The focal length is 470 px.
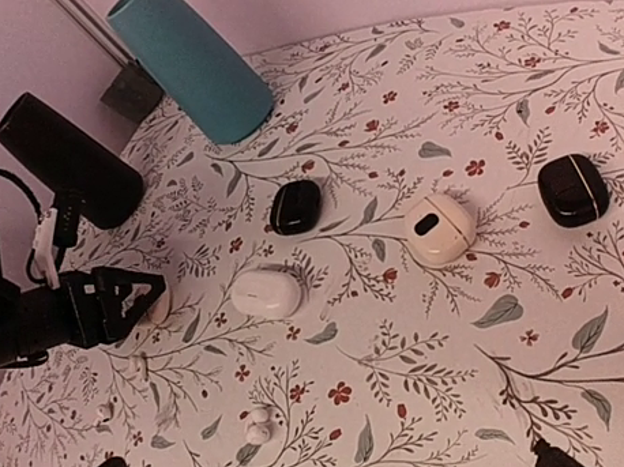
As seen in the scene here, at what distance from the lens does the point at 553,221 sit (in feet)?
0.950

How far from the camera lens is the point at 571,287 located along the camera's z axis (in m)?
0.259

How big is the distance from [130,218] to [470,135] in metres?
0.451

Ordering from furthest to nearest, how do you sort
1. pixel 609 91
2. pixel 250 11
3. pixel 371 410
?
pixel 250 11, pixel 609 91, pixel 371 410

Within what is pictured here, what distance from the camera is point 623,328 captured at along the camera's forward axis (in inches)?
8.98

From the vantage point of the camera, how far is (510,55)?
39.6 cm

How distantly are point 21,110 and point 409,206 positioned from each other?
459 mm

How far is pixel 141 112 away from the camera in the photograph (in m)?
0.773

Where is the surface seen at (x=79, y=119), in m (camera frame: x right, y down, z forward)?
(-0.418, -0.207, 0.751)

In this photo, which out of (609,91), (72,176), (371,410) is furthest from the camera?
(72,176)

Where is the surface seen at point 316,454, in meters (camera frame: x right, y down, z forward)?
(0.002, 0.149, 0.290)

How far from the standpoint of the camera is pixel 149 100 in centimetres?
77.0

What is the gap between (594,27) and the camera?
0.358m

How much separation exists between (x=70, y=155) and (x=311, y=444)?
455 mm

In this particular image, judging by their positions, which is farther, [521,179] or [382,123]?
[382,123]

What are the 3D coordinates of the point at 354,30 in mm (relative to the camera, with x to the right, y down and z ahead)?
(54, -263, 563)

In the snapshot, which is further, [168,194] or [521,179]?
[168,194]

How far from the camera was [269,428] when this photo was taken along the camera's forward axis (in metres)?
0.321

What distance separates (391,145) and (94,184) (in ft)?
1.266

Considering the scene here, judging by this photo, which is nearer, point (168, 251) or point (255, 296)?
point (255, 296)

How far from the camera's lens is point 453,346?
0.932ft

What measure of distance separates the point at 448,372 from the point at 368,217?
0.496 ft

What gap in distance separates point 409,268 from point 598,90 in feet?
0.724
